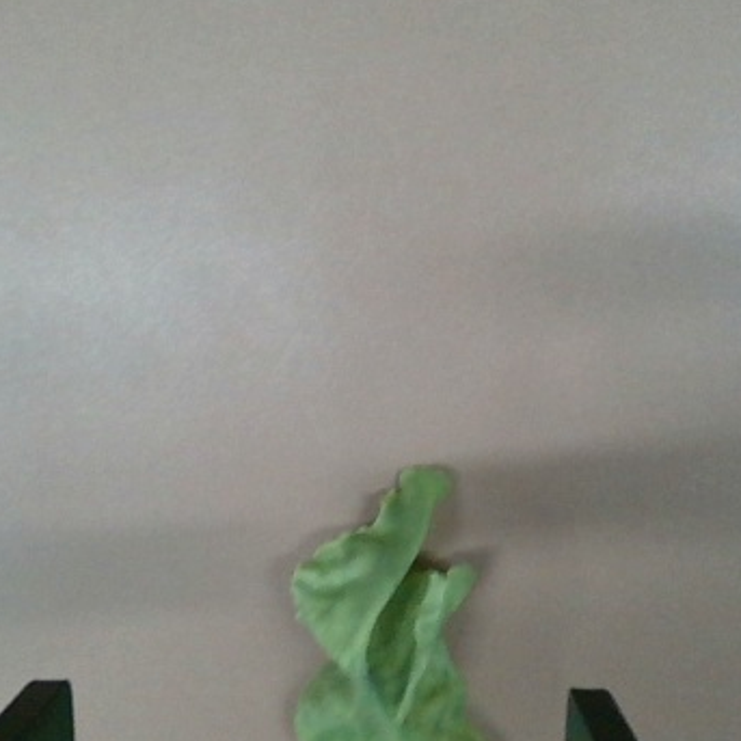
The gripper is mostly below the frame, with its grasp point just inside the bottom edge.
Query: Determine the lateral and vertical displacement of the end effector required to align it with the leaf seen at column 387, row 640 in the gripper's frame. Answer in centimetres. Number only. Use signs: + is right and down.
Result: +1.5, +3.0
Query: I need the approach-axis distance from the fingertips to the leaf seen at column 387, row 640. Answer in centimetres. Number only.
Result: 13.1
